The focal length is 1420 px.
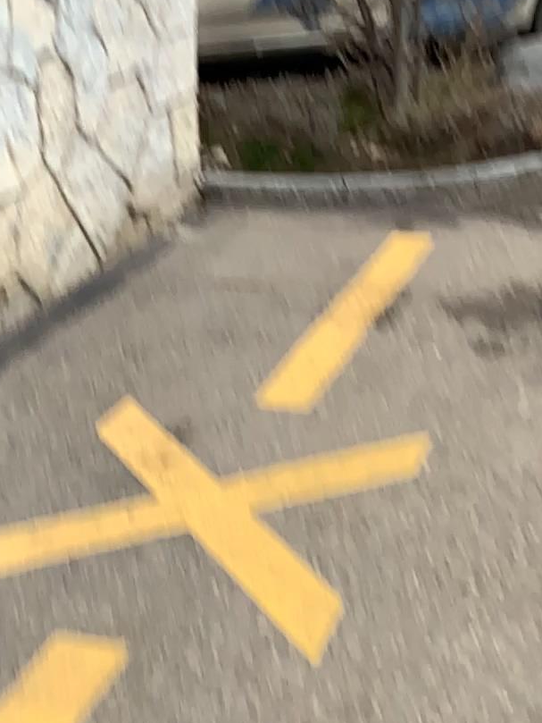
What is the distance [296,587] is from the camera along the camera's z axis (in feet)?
8.80

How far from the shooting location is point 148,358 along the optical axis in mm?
4069

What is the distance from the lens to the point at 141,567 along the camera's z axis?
9.35 feet

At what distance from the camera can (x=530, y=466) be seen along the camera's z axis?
11.1 feet

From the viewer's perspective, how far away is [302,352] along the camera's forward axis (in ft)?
13.5

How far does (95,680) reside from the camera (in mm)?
2483

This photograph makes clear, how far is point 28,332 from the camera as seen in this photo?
168 inches
